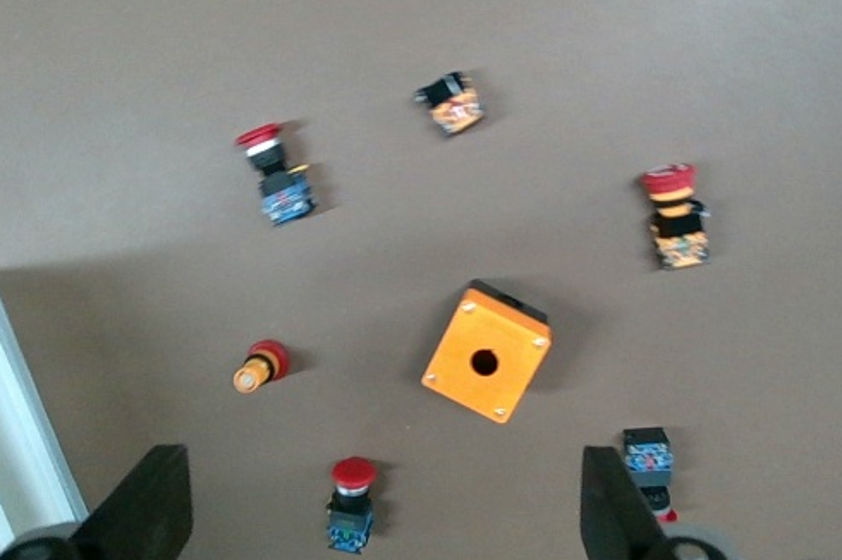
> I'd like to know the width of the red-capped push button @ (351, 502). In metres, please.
0.038 m
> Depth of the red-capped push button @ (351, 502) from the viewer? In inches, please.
23.0 in
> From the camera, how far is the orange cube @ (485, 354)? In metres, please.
0.509 m
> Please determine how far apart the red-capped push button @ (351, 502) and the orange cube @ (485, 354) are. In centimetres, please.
19.7 cm
